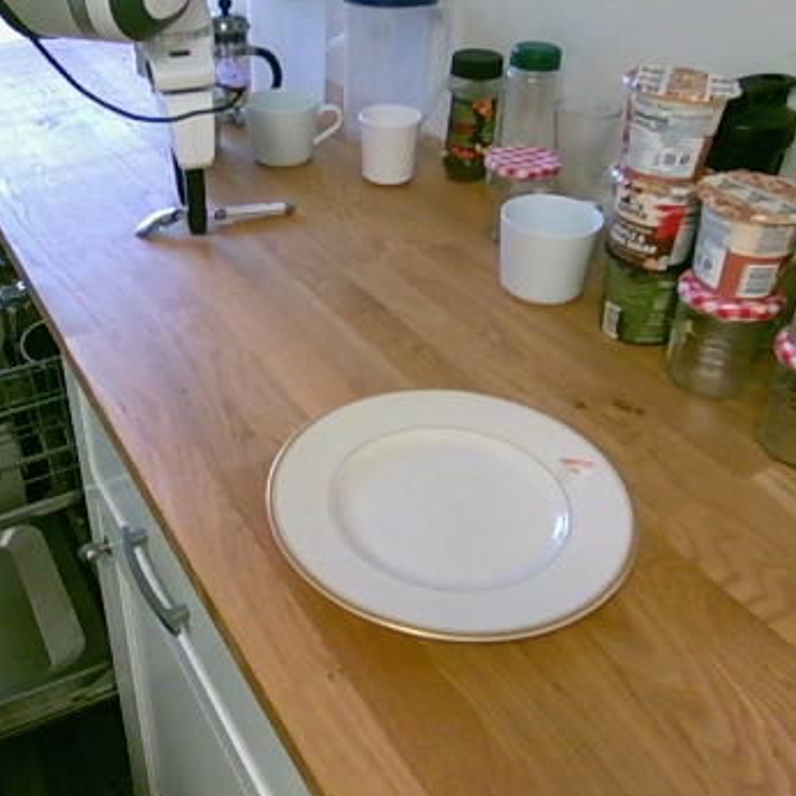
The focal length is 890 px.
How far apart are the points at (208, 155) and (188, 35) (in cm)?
12.2
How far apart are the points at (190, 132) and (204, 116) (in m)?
0.021
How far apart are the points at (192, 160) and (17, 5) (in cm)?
21.6
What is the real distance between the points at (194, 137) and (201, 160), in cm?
2.5
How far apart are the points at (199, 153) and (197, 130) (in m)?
0.024
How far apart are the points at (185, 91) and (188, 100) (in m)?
0.013
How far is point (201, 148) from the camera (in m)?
0.911
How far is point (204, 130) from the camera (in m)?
0.904
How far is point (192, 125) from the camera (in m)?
0.899
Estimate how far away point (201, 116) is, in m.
0.898
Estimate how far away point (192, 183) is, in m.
0.972
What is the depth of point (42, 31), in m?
0.863
